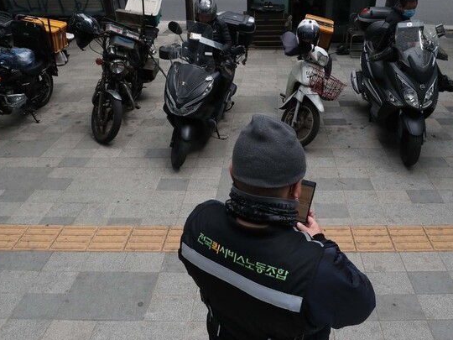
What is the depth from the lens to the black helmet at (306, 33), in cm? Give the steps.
Edge pixels: (308, 18), (308, 43)
True size across the view ≈ 32.3 cm
Size in pixels = 43 - 18 = 25 px
Focal length ≈ 400 px
Depth = focal length * true size / size in pixels = 400 * 32.3 / 25 = 516.8 cm
